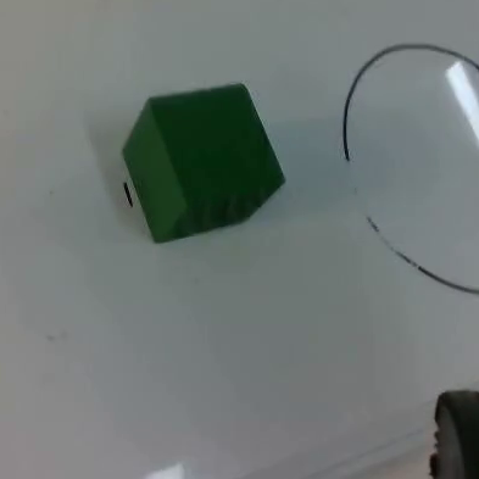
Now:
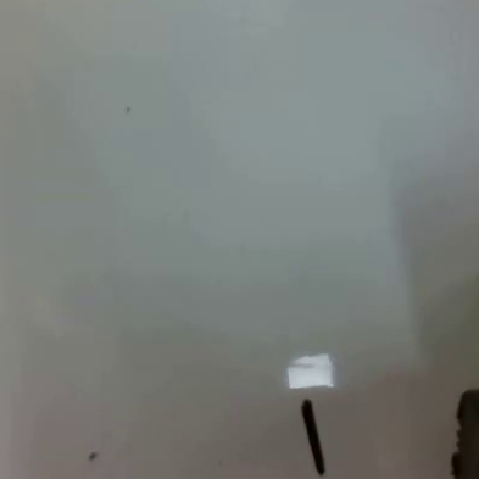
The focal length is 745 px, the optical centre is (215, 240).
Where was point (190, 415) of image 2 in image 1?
[97, 206]
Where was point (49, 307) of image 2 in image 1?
[45, 168]
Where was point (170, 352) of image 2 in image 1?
[89, 186]
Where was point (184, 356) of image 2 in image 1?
[94, 187]
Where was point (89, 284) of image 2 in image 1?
[59, 162]
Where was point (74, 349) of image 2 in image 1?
[55, 182]
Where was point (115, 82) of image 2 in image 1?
[66, 99]
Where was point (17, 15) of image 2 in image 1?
[31, 77]
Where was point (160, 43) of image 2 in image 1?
[81, 88]
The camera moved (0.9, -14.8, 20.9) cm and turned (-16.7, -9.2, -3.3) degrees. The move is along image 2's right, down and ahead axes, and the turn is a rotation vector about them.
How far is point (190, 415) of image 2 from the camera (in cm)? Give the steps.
Same point in image 1: (97, 206)
Lens distortion: small
With the camera's turn undone = (97, 206) rotated by (16.7, 9.2, 3.3) degrees = (224, -23)
Disparity in y = -23 - 415 = -438 px
Pixels from centre = -23 - 240 = -263 px
Depth = (focal length * move down - pixels from centre * move ahead) / disparity = (745 * (-14.8) - (-263) * 20.9) / (-438) = (-11026 - (-5496.7)) / (-438) = -5529.3 / (-438) = 12.6 cm
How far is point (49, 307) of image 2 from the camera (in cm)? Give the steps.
Same point in image 1: (45, 168)
Lens distortion: small
With the camera's turn undone = (45, 168) rotated by (16.7, 9.2, 3.3) degrees = (171, -67)
Disparity in y = -67 - 307 = -374 px
Pixels from centre = -67 - 240 = -307 px
Depth = (focal length * move down - pixels from centre * move ahead) / disparity = (745 * (-14.8) - (-307) * 20.9) / (-374) = (-11026 - (-6416.3)) / (-374) = -4609.7 / (-374) = 12.3 cm
